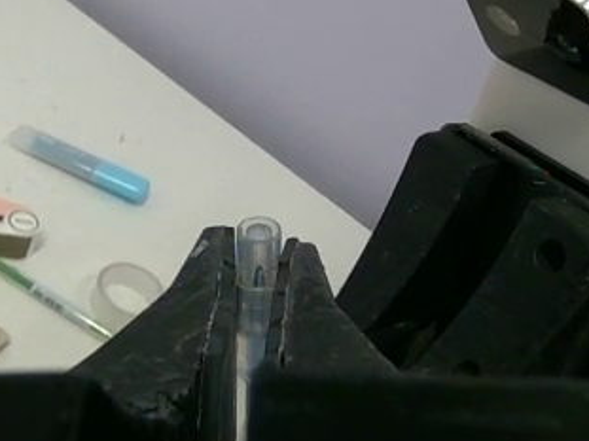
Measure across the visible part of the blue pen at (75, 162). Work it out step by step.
Real size ≈ 12.3 cm
Opposite edges: (12, 133), (146, 194)
Apparent size = sqrt((146 - 12)^2 + (194 - 133)^2) = 147 px
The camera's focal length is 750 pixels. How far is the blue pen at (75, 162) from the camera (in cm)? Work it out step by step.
Depth = focal length * real size / apparent size = 750 * 12.3 / 147 = 62.8 cm
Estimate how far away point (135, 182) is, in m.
0.615
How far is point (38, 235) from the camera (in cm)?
55.1
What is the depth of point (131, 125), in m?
0.693
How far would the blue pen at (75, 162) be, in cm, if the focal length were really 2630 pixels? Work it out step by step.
Depth = focal length * real size / apparent size = 2630 * 12.3 / 147 = 220.1 cm
